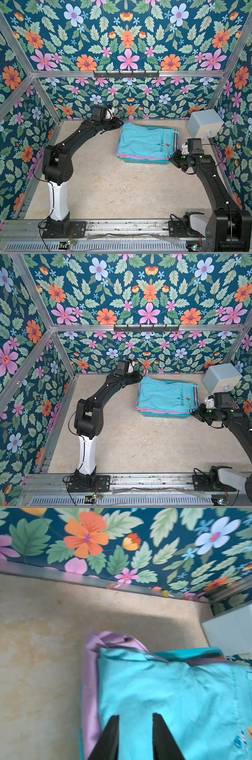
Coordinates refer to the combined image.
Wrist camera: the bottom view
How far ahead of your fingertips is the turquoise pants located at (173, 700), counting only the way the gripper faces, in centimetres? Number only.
7.3

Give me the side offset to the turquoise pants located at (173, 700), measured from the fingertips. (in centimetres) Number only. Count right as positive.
4.4

